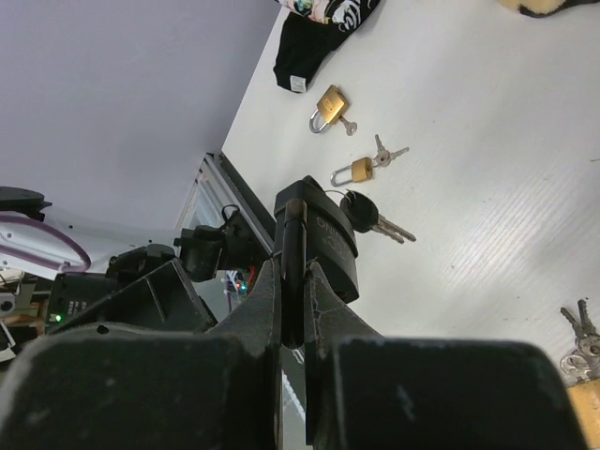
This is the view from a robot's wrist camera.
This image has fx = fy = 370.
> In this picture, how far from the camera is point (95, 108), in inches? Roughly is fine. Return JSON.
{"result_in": 27}
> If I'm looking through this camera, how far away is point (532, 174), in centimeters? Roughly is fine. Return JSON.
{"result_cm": 34}
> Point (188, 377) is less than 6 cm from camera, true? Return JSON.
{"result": true}
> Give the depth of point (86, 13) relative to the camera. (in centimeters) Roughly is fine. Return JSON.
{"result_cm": 60}
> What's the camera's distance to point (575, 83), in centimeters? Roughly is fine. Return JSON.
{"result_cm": 33}
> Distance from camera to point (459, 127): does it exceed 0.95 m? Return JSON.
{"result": false}
